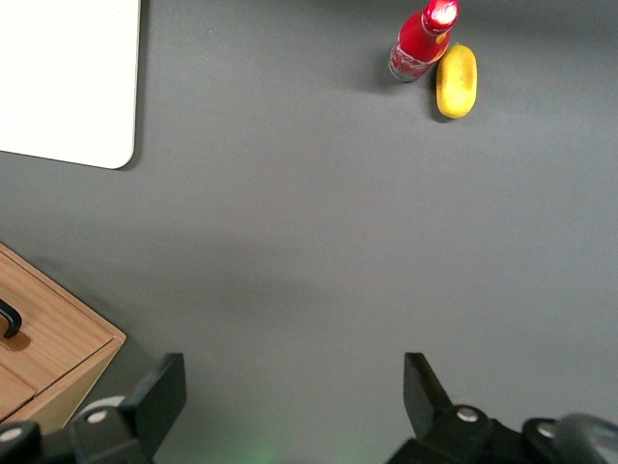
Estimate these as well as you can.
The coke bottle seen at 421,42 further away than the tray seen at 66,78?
No.
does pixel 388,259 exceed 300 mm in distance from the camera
Yes.
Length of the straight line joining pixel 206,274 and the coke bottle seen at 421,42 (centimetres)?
It's about 42.2 cm.
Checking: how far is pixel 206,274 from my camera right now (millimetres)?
I'd estimate 569 mm.
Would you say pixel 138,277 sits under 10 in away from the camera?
No.
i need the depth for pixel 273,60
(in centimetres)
The depth is 49.9 cm.
